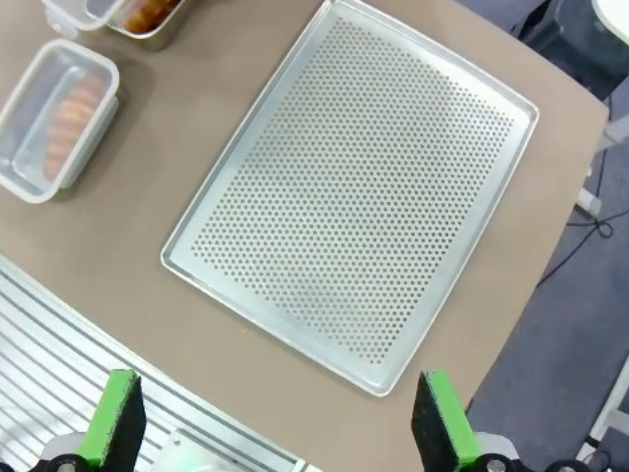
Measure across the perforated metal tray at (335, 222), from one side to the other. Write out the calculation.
Physical size ≈ 30.8 cm
Edges: (244, 120), (467, 258)
Size in the image = √((467 − 244)² + (258 − 120)²) = 262 px
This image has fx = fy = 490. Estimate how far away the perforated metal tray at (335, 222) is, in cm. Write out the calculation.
Depth = focal length × physical size ÷ size in the image = 490 × 30.8 ÷ 262 = 57.6 cm
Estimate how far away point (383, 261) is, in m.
0.54
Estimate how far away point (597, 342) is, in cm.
136.7
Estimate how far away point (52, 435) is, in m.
0.69
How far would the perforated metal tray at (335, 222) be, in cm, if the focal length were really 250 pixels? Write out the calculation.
Depth = focal length × physical size ÷ size in the image = 250 × 30.8 ÷ 262 = 29.4 cm
